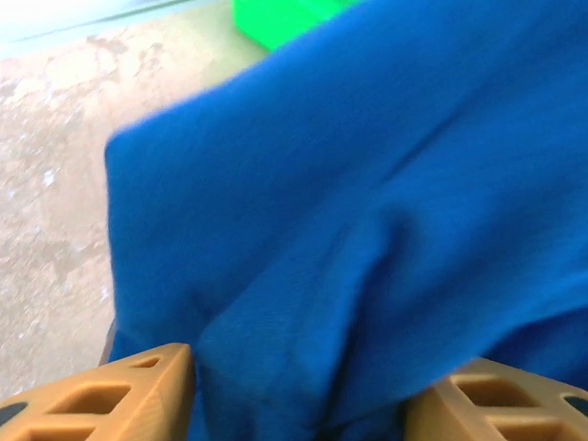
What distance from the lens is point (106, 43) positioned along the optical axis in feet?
1.382

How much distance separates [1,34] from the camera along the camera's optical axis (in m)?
0.441

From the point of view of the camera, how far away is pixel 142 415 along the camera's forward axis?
6.3 centimetres

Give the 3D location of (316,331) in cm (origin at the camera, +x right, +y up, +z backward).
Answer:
(0.4, -2.0, -6.8)

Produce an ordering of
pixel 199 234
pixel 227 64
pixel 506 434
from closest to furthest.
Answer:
pixel 506 434, pixel 199 234, pixel 227 64

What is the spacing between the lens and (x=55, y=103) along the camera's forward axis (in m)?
0.354

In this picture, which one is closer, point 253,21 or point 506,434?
point 506,434

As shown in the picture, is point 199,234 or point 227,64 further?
point 227,64

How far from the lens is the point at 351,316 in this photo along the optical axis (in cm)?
6.8

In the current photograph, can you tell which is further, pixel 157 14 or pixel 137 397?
pixel 157 14

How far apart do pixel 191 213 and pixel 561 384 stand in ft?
0.253

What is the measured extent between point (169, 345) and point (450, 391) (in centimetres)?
6.0

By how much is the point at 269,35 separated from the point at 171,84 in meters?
0.143

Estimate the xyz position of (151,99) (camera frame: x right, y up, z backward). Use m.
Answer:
(-0.150, 0.127, -0.392)

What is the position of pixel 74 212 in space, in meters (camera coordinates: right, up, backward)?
(-0.178, 0.006, -0.299)

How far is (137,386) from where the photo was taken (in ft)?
0.227

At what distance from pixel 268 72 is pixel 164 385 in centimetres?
6.3

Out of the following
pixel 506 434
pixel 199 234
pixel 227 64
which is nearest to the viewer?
pixel 506 434

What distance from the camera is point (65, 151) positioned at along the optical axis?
12.88 inches

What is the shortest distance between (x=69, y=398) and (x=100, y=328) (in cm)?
21.6

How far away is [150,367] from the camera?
0.079 m

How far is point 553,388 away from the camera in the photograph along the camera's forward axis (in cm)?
6.6
